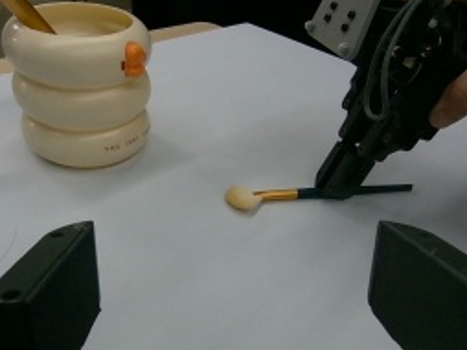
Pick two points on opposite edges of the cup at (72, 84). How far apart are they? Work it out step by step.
Actual size ≈ 9.8 cm
Edges: (11, 84), (149, 84)
Size in pixels = 149 − 11 = 138 px
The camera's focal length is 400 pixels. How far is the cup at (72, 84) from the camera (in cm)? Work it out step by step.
Depth = focal length × actual size ÷ size in pixels = 400 × 9.8 ÷ 138 = 28.4 cm
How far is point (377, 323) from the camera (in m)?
0.232
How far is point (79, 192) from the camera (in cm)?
29.4
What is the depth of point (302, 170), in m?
0.345
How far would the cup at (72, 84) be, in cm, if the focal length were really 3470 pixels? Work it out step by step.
Depth = focal length × actual size ÷ size in pixels = 3470 × 9.8 ÷ 138 = 246.4 cm
